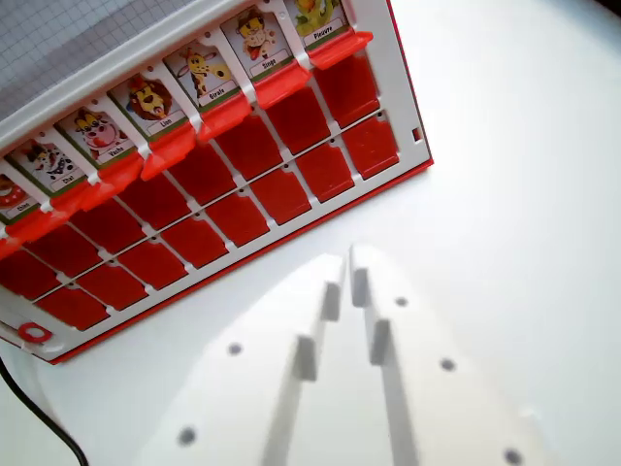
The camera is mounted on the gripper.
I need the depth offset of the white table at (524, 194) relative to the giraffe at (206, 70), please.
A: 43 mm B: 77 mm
A
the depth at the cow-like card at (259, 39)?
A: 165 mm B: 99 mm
A
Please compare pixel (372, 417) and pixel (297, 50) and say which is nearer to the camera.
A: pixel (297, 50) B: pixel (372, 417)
A
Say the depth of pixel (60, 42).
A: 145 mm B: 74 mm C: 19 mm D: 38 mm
A
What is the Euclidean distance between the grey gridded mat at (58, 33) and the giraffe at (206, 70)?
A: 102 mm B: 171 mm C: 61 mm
C
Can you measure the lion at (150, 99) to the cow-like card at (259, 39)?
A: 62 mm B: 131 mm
A
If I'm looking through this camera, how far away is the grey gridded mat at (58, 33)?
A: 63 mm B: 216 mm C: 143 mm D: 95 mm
C
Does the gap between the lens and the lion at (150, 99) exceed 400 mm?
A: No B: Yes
A
